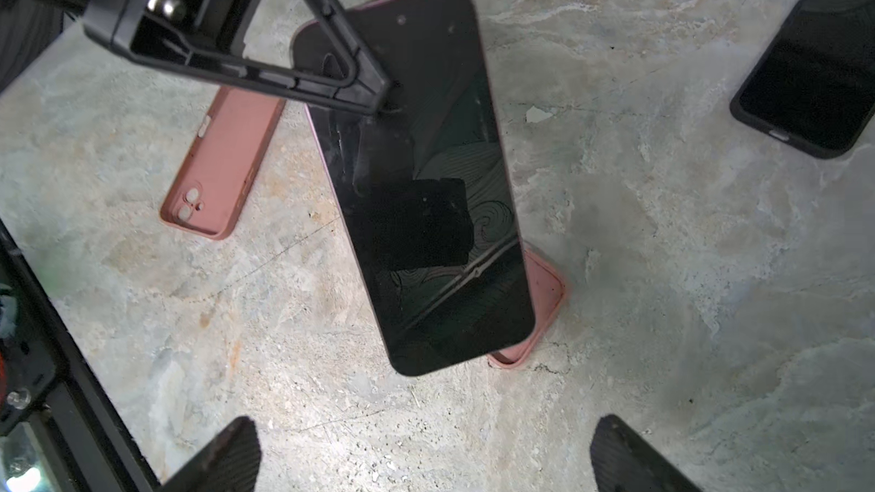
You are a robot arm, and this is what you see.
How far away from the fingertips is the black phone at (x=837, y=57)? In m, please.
Around 0.382 meters, I'd say.

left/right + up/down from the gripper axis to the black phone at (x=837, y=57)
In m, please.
It's 0.302 meters to the right and 0.070 meters up in the gripper's frame.

